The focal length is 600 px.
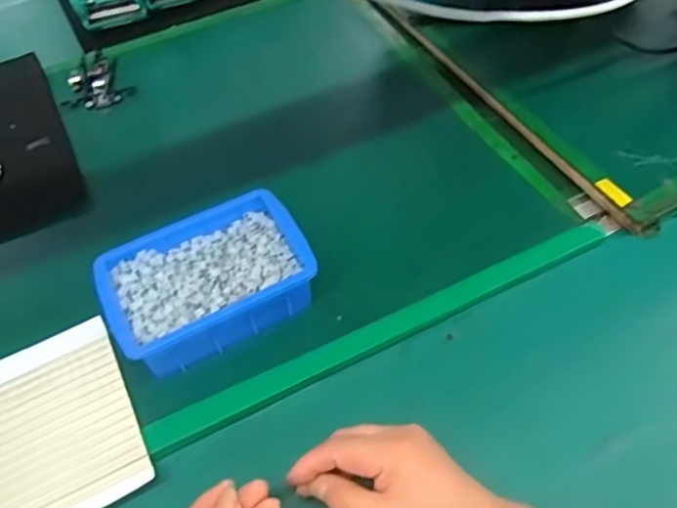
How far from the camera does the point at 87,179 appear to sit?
589mm

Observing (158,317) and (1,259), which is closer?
(158,317)

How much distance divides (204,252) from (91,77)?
32.0 centimetres

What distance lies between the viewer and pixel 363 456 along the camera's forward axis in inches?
14.30

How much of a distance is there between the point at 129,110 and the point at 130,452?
372mm

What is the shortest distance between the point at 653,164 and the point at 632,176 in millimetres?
22

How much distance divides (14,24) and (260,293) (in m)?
1.571

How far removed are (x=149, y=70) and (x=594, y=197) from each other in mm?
482

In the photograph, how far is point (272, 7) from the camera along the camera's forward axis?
718mm

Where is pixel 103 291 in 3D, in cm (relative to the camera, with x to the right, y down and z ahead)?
(-17.2, 2.7, 43.9)

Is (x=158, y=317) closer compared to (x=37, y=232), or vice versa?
(x=158, y=317)

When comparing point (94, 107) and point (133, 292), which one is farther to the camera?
point (94, 107)

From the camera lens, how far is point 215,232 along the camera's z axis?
1.596 ft

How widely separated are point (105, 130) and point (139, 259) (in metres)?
0.225

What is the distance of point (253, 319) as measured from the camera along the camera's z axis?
1.469 ft

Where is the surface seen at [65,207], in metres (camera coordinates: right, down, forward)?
(-0.258, -0.044, 0.569)

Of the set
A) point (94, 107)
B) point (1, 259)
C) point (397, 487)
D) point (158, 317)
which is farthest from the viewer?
point (94, 107)

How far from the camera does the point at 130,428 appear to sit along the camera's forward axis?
1.391ft

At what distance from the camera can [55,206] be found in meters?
0.568

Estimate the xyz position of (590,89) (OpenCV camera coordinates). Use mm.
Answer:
(276, -180, 658)

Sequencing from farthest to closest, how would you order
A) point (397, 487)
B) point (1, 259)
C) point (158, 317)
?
point (1, 259) → point (158, 317) → point (397, 487)

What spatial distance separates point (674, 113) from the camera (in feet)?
2.051

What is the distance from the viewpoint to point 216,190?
0.587m
